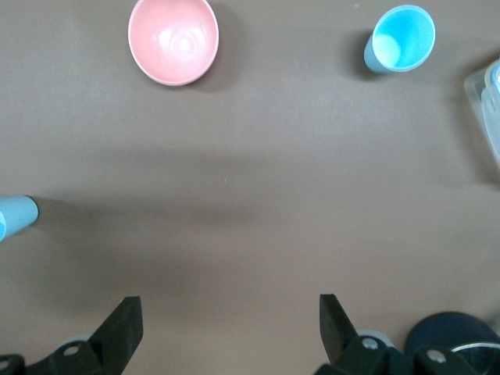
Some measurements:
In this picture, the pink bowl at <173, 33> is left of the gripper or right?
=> Easy: left.
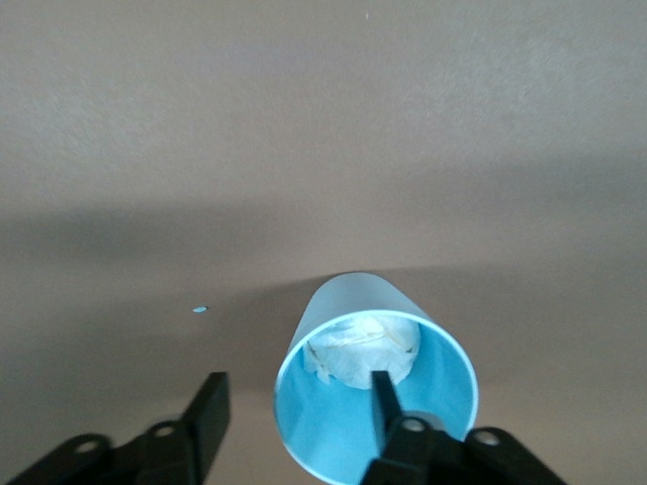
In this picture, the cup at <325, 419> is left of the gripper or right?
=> Easy: right.
